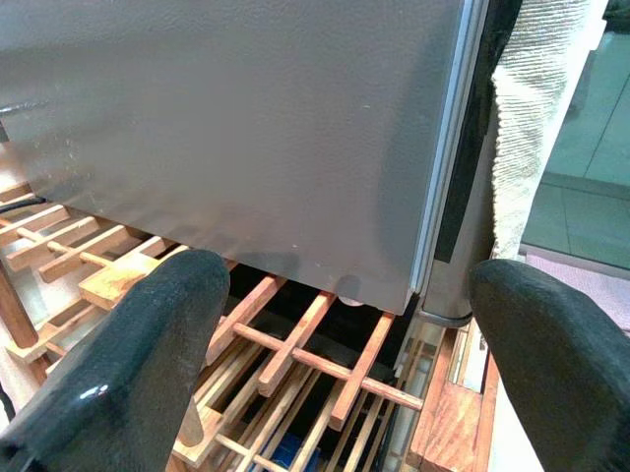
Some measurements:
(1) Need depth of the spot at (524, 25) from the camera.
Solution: approx. 16.4 centimeters
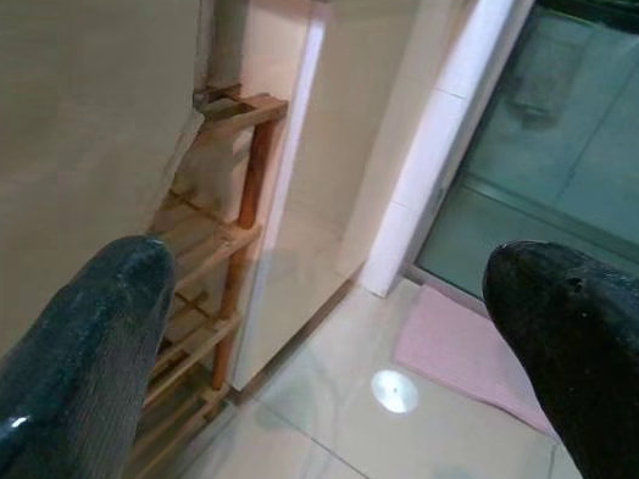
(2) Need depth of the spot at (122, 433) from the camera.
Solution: approx. 7.5 centimeters
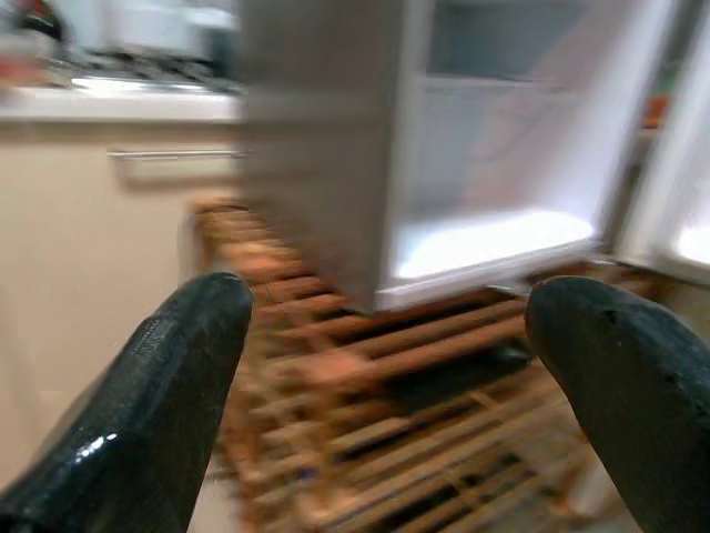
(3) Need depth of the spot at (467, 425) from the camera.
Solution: approx. 56.8 centimeters
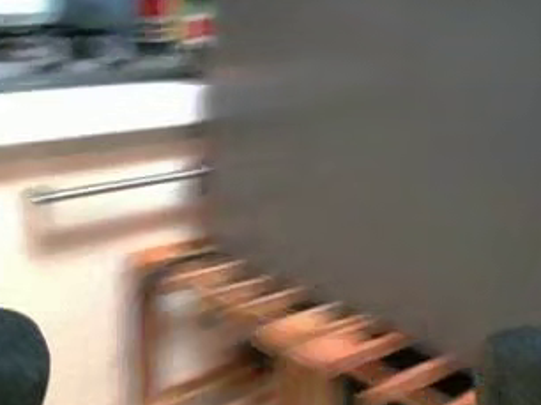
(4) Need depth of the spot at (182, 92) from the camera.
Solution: approx. 73.8 centimeters
